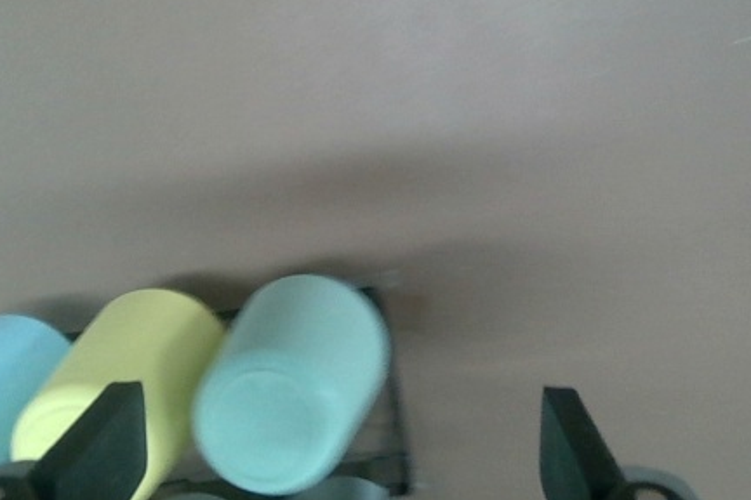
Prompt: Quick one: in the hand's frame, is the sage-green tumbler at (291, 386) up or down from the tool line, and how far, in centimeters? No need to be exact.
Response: Down by 4 cm.

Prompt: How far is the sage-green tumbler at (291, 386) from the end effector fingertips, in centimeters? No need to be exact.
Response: 10 cm.

